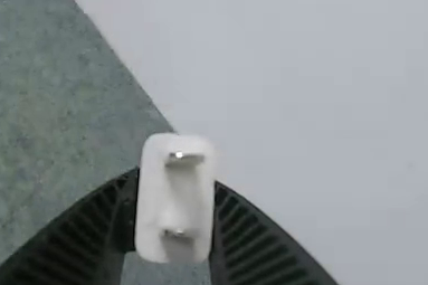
Give your best guess for how wide the white plug @ (175, 172) is.
Answer: around 0.018 meters
Measure the white plug @ (175, 172) for me, longest side.
Answer: around 0.030 meters
